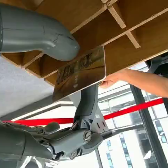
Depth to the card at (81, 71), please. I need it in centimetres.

about 13.9 centimetres

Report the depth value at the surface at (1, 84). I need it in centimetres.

about 228.8 centimetres

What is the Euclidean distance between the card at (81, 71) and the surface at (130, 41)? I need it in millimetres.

about 57 millimetres

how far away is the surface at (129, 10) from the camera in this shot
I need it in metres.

about 0.124 metres

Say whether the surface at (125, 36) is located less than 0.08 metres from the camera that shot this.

no

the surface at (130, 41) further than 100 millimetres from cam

yes

